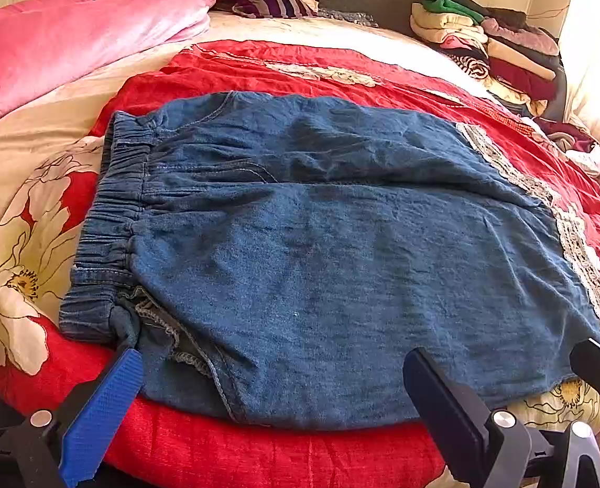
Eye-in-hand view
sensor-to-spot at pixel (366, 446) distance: 14.5cm
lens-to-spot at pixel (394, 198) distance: 24.9cm
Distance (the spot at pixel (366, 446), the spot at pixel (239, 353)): 8.5cm
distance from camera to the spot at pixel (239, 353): 14.6cm
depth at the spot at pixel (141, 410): 12.6cm
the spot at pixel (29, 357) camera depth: 11.4cm
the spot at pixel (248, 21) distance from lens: 107.6cm
